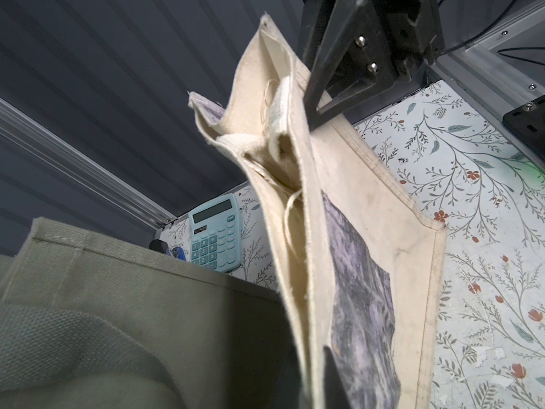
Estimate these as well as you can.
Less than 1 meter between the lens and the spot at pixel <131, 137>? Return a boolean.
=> True
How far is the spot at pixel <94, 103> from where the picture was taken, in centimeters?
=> 51.8 centimeters.
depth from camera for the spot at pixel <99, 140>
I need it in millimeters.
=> 570 millimeters.
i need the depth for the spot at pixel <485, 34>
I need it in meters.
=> 0.462 meters.
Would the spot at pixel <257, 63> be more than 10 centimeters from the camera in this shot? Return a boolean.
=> True
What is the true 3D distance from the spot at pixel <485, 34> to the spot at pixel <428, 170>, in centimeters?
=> 32.7 centimeters.
